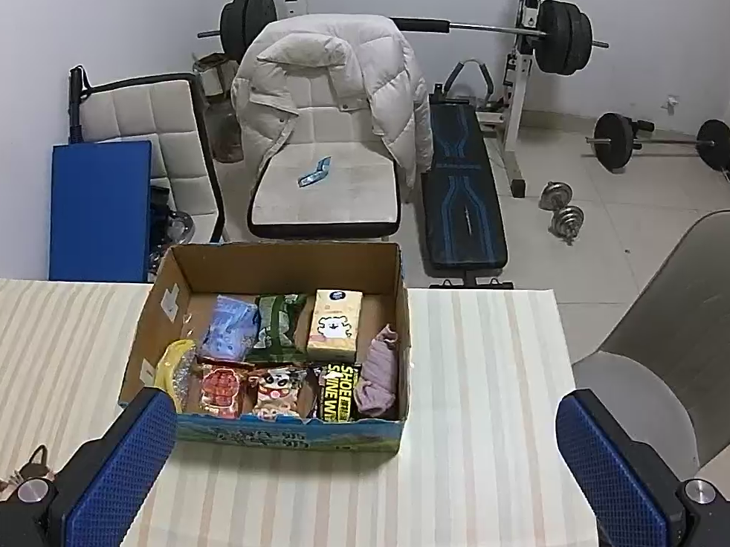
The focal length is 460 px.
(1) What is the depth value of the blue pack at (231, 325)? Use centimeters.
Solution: Estimated at 57.7 centimeters.
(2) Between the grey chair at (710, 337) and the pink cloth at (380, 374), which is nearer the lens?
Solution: Looks like the pink cloth.
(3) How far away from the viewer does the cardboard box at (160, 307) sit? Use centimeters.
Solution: I'd say 56.3 centimeters.
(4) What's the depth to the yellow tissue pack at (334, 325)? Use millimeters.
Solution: Its depth is about 567 millimeters.
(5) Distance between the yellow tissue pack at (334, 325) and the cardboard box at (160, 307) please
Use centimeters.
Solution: Somewhere around 23.2 centimeters.
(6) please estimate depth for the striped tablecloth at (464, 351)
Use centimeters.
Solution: Roughly 60.1 centimeters from the viewpoint.
